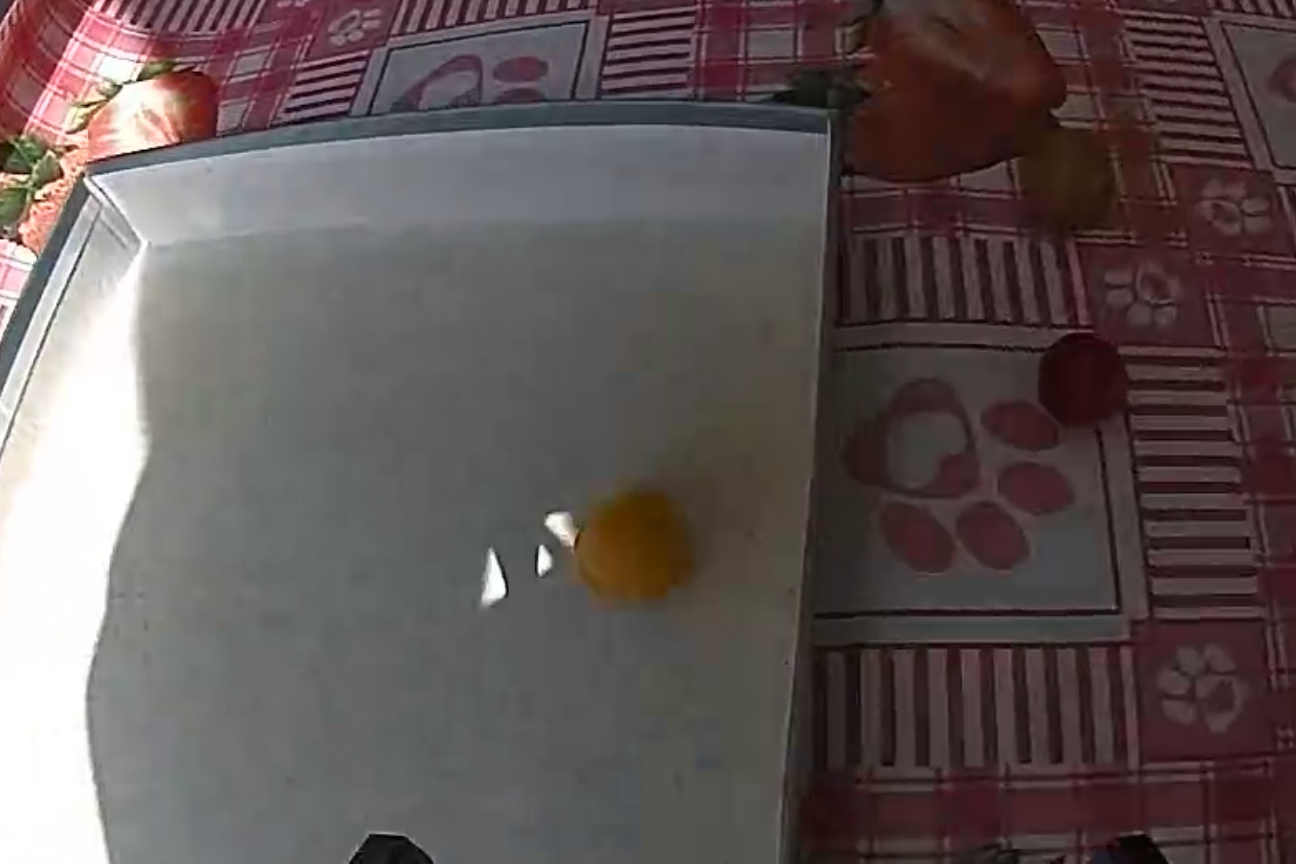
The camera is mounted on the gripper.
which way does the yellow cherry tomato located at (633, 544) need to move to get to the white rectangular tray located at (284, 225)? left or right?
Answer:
left
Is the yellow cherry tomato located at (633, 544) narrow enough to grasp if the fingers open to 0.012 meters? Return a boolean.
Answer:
false
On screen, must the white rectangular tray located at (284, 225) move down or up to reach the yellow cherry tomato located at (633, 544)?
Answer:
down
